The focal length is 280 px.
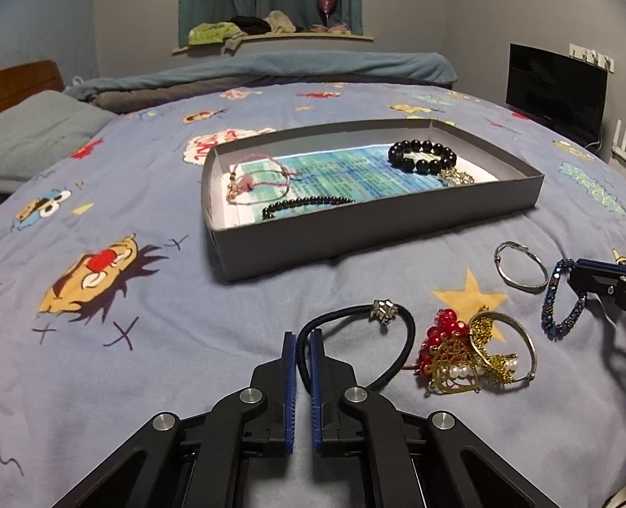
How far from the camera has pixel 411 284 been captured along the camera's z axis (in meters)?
0.150

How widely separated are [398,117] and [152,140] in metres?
0.479

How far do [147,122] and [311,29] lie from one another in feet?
7.356

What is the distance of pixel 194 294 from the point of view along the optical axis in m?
0.146

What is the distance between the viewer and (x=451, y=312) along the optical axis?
0.128 metres

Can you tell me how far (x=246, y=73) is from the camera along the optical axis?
37.65 inches

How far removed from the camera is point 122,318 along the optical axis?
12.4 centimetres

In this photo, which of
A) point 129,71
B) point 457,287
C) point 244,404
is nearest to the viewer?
point 244,404

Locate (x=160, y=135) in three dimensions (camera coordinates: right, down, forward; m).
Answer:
(-0.309, -0.249, 0.483)

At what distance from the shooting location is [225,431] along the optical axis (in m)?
0.062

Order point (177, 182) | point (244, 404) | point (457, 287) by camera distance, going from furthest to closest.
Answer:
point (177, 182), point (457, 287), point (244, 404)

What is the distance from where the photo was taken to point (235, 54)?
1.745m

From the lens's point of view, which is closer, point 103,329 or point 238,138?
point 103,329

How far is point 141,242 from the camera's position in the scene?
191 mm

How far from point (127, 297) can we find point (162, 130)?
1.754 feet

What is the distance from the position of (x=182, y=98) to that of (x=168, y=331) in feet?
3.674

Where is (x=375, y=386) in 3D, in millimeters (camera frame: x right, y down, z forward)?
(26, 54, 106)

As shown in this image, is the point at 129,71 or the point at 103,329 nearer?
the point at 103,329

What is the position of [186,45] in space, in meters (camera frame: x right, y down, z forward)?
(-0.939, -1.616, 1.558)

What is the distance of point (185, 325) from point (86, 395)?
0.066 meters

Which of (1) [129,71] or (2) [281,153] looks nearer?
(2) [281,153]

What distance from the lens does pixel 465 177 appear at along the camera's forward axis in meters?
0.260

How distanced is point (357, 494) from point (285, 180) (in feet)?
0.829
